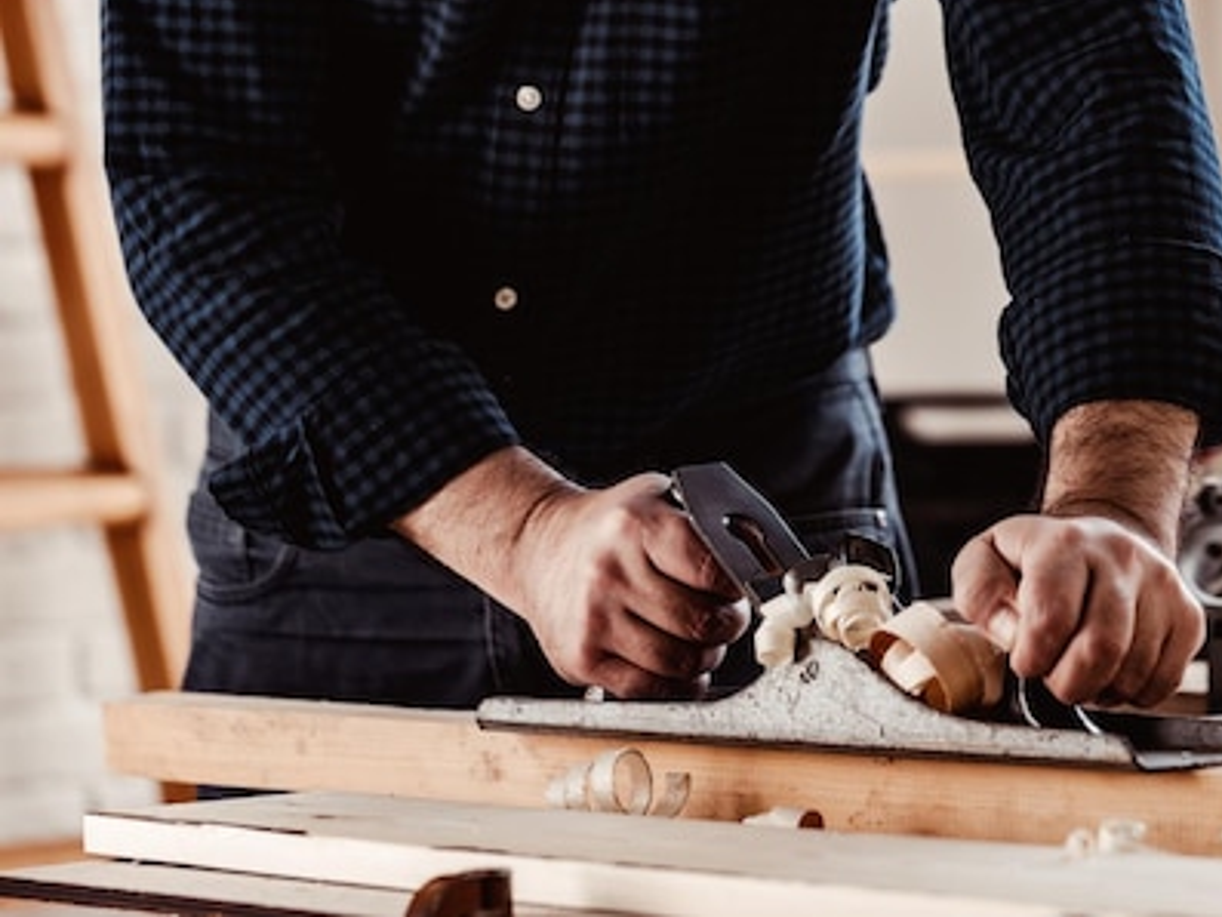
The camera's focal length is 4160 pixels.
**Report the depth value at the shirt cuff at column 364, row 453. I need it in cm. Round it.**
Roughly 194 centimetres from the viewpoint.

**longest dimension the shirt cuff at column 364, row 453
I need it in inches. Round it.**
5 inches or so.

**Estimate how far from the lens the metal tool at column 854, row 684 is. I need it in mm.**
The depth is 1774 millimetres.

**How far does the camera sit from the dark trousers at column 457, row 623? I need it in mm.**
Close to 2198 millimetres.

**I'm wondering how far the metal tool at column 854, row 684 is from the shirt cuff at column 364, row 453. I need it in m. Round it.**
Best guess: 0.30 metres.

